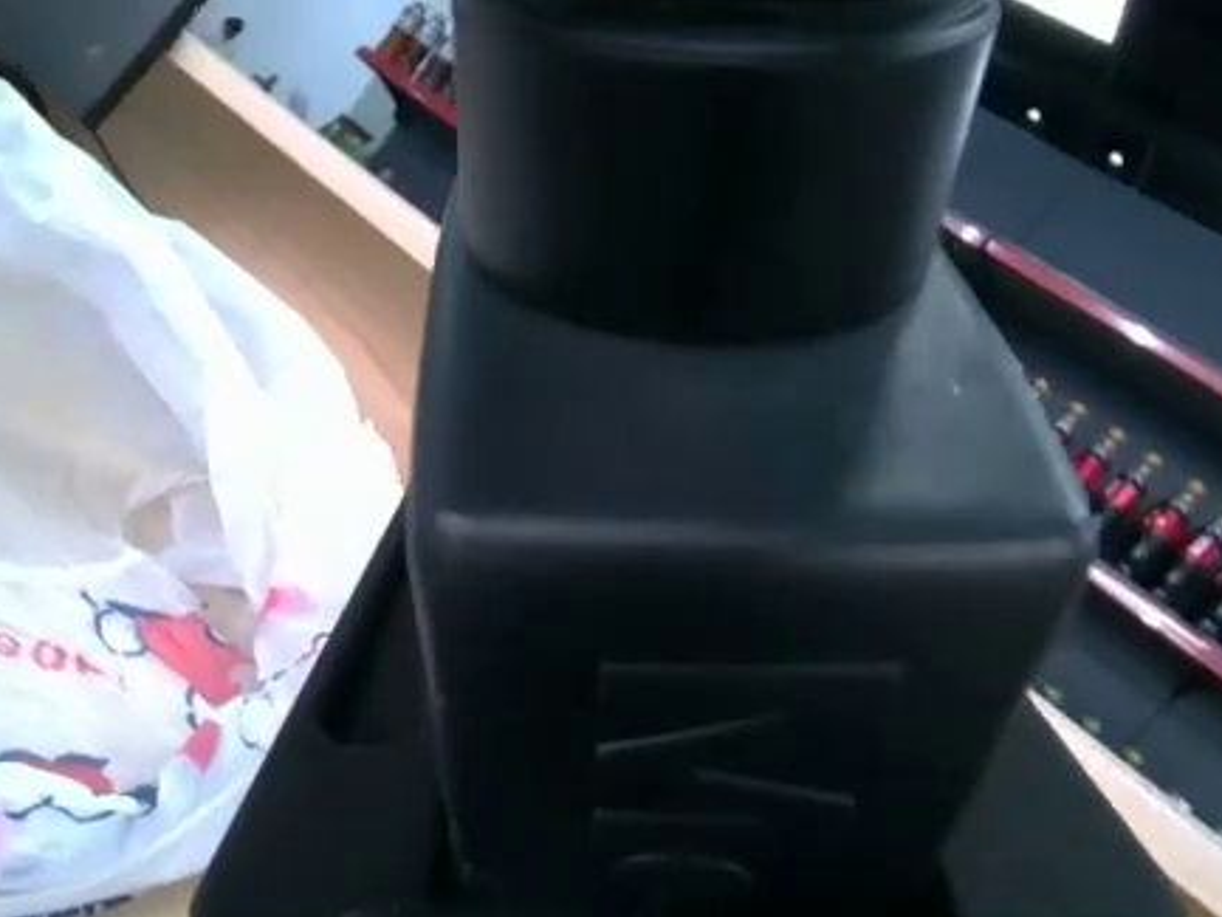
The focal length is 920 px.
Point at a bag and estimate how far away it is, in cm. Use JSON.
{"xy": [35, 469], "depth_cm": 38.3}
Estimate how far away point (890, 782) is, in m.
0.061
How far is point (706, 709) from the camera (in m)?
0.056
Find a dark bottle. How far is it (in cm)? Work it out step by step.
Location: (1164, 534)
Edges: (1129, 577), (1202, 483)
Apparent size = sqrt((1202 - 1129)**2 + (577 - 483)**2) = 119 px
Actual size ~ 22.7 cm
Distance = focal length * actual size / apparent size = 920 * 22.7 / 119 = 175.5 cm
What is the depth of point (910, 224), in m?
0.057
